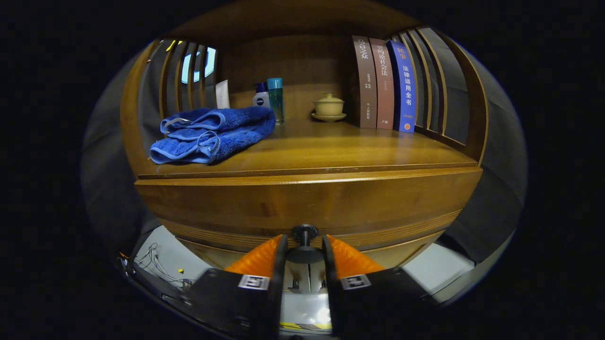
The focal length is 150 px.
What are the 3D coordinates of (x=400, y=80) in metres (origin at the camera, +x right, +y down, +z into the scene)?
(0.186, -0.216, 0.203)

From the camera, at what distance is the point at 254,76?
0.350m

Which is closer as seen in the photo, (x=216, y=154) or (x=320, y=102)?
(x=216, y=154)

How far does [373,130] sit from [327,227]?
0.764 feet

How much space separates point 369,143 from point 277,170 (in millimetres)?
131

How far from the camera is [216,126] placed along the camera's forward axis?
0.165 meters

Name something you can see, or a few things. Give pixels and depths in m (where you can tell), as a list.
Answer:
- white tube (222, 95): 0.313 m
- folded blue towel (212, 134)
- taller teal bottle (275, 98): 0.330 m
- wooden countertop (340, 151): 0.161 m
- pale lidded cup (329, 106): 0.320 m

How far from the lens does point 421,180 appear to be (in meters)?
0.113

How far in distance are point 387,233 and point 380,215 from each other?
3.6 centimetres

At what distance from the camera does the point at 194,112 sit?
8.45 inches

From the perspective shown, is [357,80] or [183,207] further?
[357,80]

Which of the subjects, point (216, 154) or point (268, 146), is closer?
point (216, 154)

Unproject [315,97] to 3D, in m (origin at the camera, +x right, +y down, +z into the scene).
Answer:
(0.026, -0.260, 0.390)

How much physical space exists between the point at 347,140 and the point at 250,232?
0.176m

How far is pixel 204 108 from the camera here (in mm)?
240

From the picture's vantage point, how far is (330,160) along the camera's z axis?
141 millimetres

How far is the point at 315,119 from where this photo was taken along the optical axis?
39.9 centimetres

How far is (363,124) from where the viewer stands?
28.1 cm
